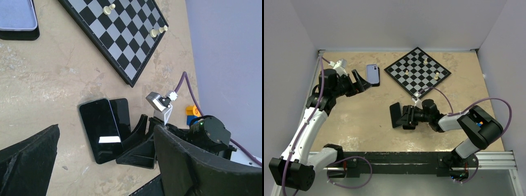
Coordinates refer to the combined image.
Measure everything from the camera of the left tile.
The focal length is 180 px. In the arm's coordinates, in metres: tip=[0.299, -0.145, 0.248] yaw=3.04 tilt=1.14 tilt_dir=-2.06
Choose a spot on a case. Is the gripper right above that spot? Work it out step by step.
Case: pixel (11, 14)
Going straight down, the gripper lands at: (29, 126)
Offset right in the picture ≈ -0.052 m
Offset up in the picture ≈ 0.197 m
Picture right, in the arm's axes = (cos(yaw), sin(yaw)) = (cos(3.04), sin(3.04)) = (-0.995, 0.101)
Picture up, in the arm's axes = (-sin(yaw), cos(yaw)) = (-0.101, -0.995)
Move = offset right × picture right + offset up × picture up = -0.052 × (-0.995, 0.101) + 0.197 × (-0.101, -0.995) = (0.032, -0.201) m
Goal = tip + move = (0.299, -0.145) + (0.032, -0.201) = (0.331, -0.346) m
Length of the move = √(0.032² + (-0.201)²) = 0.204 m
Lined up (within 0.02 m)? 0.204 ≥ 0.02, so no
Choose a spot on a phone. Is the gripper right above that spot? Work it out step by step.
Phone: pixel (100, 130)
Going straight down, the gripper lands at: (29, 126)
Offset right in the picture ≈ 0.150 m
Offset up in the picture ≈ -0.007 m
Picture right, in the arm's axes = (cos(yaw), sin(yaw)) = (cos(3.04), sin(3.04)) = (-0.995, 0.101)
Picture up, in the arm's axes = (-sin(yaw), cos(yaw)) = (-0.101, -0.995)
Move = offset right × picture right + offset up × picture up = 0.150 × (-0.995, 0.101) + (-0.007) × (-0.101, -0.995) = (-0.149, 0.022) m
Goal = tip + move = (0.299, -0.145) + (-0.149, 0.022) = (0.150, -0.123) m
Length of the move = √((-0.149)² + 0.022²) = 0.151 m
Lined up (within 0.02 m)? 0.151 ≥ 0.02, so no
